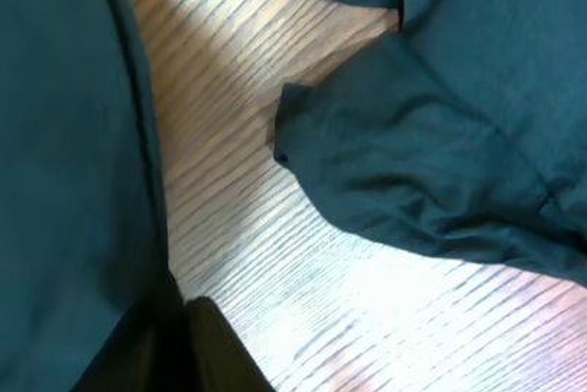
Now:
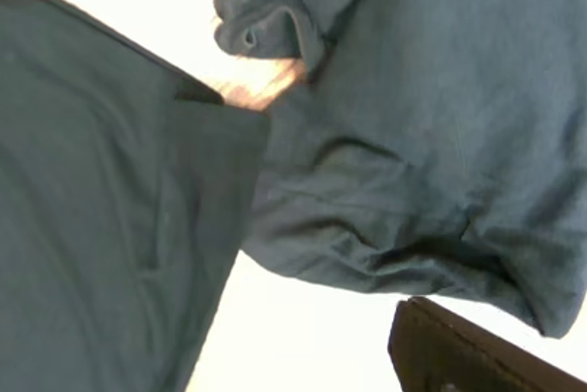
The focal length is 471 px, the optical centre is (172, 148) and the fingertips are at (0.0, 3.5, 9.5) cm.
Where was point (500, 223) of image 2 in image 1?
out of view
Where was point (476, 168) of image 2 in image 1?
[572, 138]
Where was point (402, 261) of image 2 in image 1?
[475, 227]
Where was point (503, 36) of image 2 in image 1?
out of view
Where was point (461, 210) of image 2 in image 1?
[545, 182]
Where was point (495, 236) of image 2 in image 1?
[581, 211]
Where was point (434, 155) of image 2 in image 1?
[529, 120]
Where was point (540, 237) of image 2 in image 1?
out of view
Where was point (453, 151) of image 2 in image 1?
[551, 118]
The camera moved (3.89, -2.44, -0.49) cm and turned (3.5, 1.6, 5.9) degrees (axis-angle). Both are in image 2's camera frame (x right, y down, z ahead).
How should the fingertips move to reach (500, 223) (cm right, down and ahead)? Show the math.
In image 1: out of view, so can't triangulate
Depth ≈ 27.5 cm
Right of the camera ≈ 19.4 cm
Down from the camera ≈ 4.4 cm
From the fingertips = (right, down, depth) - fingertips = (19.4, 4.4, 27.5) - (0.0, 3.5, 9.5) = (19.4, 0.9, 18.0) cm
Between the fingers? no
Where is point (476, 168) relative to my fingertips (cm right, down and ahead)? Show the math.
In image 1: (572, 138)
Lens distortion: small
With the camera's turn undone = (572, 138) rotated by (-3.5, -1.6, -5.9) degrees = (548, 127)
Disparity in x = 548 - 476 = 72 px
Pixels from centre = 548 - 172 = 376 px
Depth = (focal length · move right - pixels from centre · move ahead) / disparity = (471 · 3.89 - 376 · (-0.49)) / 72 = (1832.19 - (-184.24)) / 72 = 2016.43 / 72 = 28.0 cm
Right of the camera ≈ 18.3 cm
Down from the camera ≈ 1.2 cm
From the fingertips = (right, down, depth) - fingertips = (18.3, 1.2, 28.0) - (0.0, 3.5, 9.5) = (18.3, -2.3, 18.5) cm
Between the fingers? no
